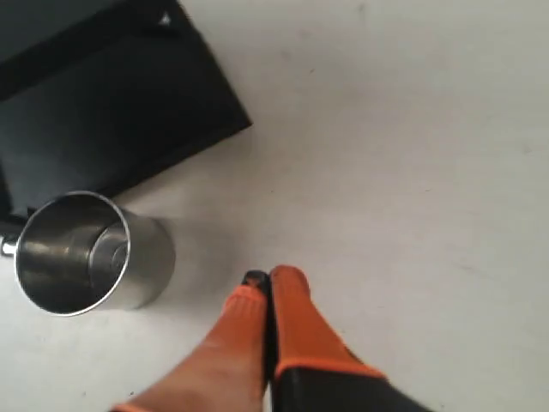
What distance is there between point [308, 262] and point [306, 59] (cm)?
18.5
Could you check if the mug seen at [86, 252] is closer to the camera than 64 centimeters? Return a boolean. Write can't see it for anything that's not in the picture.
True
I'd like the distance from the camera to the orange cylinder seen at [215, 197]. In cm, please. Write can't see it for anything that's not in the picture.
can't see it
